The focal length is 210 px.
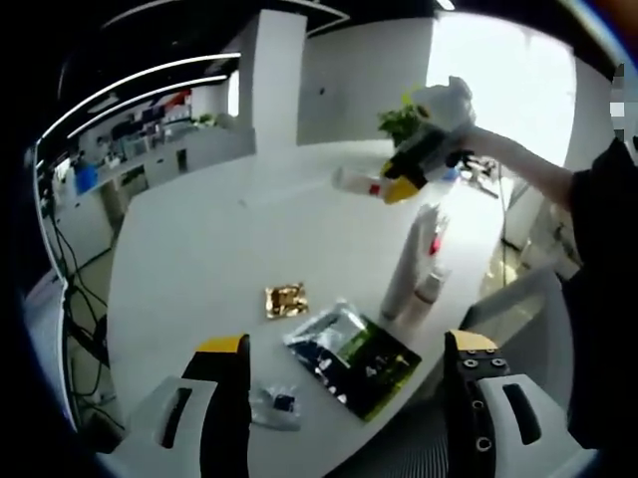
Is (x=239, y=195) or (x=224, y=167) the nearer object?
(x=239, y=195)

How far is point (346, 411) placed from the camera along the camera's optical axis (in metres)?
0.189

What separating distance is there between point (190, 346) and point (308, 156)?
978 mm

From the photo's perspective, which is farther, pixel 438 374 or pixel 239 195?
pixel 239 195

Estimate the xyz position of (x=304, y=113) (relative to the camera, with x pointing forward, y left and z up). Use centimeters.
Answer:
(275.8, 52.5, 202.5)

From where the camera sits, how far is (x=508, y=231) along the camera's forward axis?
159.5cm

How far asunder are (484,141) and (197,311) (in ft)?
1.649

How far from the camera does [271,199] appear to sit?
23.12 inches

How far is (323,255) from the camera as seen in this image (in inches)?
16.05

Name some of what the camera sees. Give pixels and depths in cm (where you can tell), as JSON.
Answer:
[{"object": "gold sachet", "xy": [285, 301], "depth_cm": 31.5}, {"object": "small clear packet", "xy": [274, 406]}, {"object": "green-black sachet", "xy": [354, 355], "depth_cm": 24.9}, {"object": "potted plant", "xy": [400, 120], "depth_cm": 91.2}, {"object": "tall white tube", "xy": [410, 255], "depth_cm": 19.7}, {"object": "small clear bottle", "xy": [427, 289]}]

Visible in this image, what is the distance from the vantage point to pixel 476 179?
3.216 feet

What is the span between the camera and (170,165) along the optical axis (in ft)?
4.877

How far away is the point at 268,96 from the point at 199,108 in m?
3.093

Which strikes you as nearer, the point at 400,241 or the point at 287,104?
the point at 400,241

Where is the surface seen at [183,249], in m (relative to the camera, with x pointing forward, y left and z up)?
(0.386, 0.351, -0.010)

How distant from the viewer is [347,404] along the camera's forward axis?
7.69 inches

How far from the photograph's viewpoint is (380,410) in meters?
0.189

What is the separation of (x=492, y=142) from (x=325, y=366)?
37.6 cm
